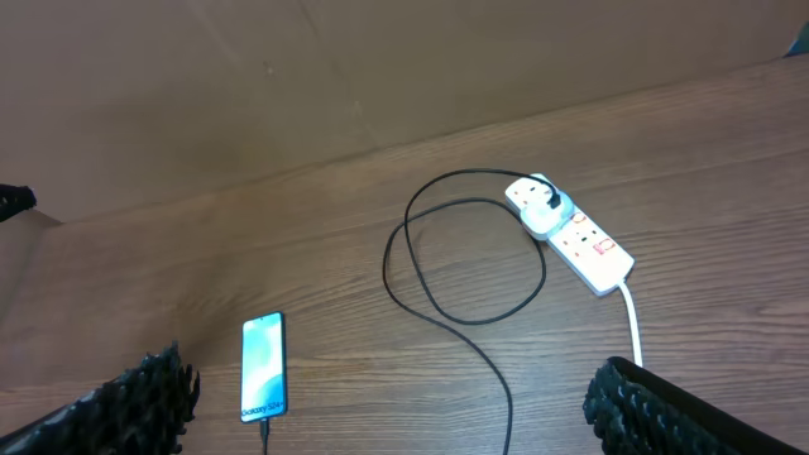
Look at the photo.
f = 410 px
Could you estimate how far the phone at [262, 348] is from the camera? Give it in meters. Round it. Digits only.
0.65
